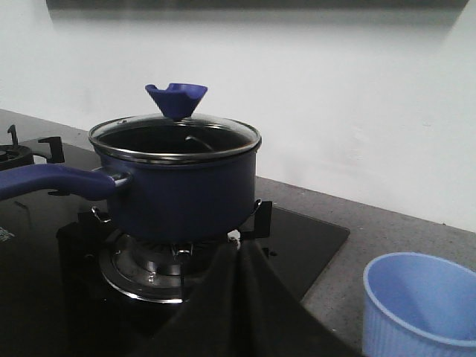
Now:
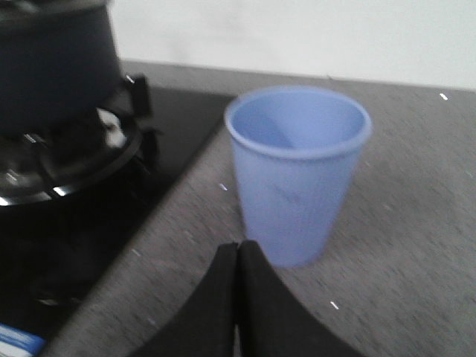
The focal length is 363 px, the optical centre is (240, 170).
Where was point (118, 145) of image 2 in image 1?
hidden
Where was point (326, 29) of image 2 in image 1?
[444, 177]
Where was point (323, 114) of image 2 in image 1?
[457, 288]
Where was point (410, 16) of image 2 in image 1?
out of view
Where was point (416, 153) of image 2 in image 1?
out of view
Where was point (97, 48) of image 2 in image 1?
[245, 183]
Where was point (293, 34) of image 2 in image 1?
[408, 177]
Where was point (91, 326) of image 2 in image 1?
out of view
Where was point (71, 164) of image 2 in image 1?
[198, 273]
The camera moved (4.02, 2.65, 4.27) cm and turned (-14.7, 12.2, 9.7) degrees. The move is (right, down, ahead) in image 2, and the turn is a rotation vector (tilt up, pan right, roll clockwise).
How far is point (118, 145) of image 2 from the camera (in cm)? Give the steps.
In image 1: hidden, so can't triangulate
Depth ≈ 36.5 cm
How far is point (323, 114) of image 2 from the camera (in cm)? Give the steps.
In image 1: (457, 288)
Lens distortion: small
With the camera's turn undone = (457, 288) rotated by (14.7, -12.2, -9.7) degrees = (364, 158)
Shift in y = 158 − 114 = 44 px
Pixels from centre = 158 − 170 = -12 px
Depth = (focal length × move down − pixels from centre × move ahead) / shift = (363 × 2.65 − (-12) × 4.27) / 44 = (961.95 − (-51.24)) / 44 = 1013.19 / 44 = 23.0 cm
